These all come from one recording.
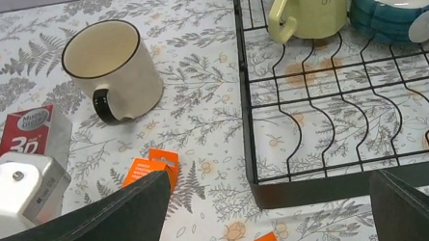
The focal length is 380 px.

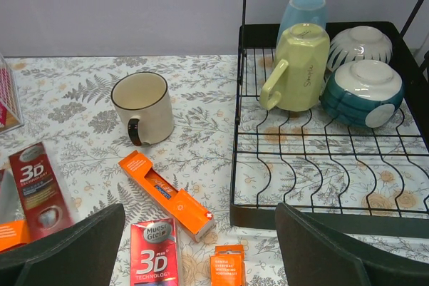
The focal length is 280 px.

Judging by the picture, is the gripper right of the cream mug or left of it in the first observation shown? Right
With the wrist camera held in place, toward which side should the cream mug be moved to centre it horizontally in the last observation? Right
